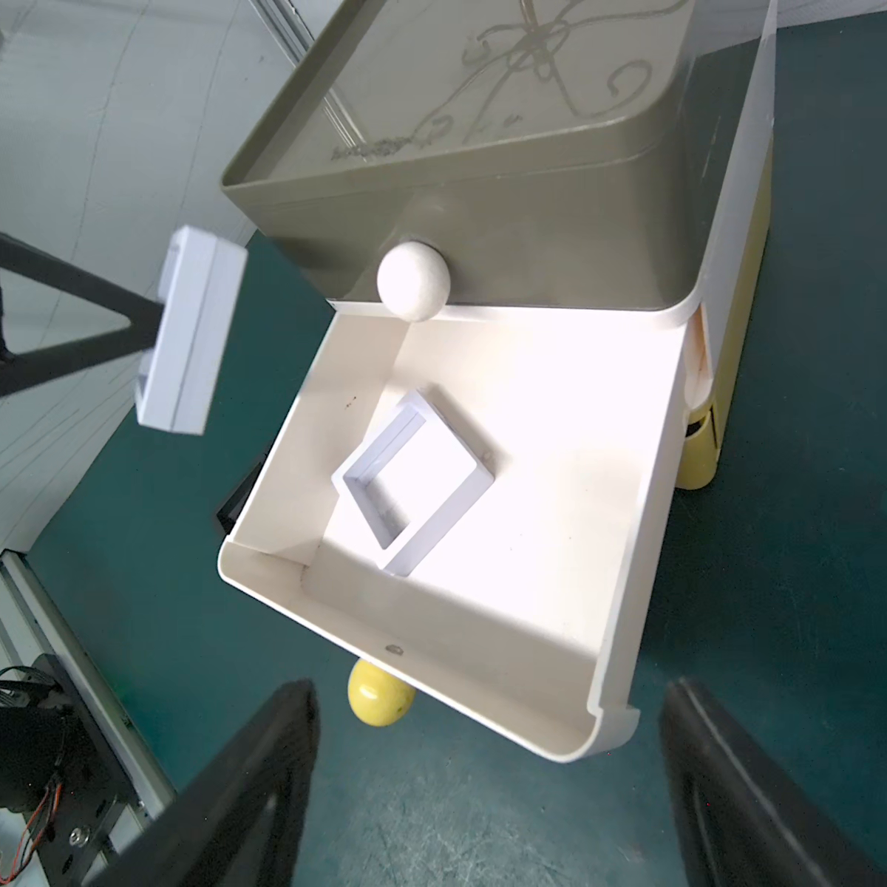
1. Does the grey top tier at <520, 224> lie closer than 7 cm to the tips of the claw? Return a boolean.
false
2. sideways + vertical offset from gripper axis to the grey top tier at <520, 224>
1.2 cm right, 7.3 cm up
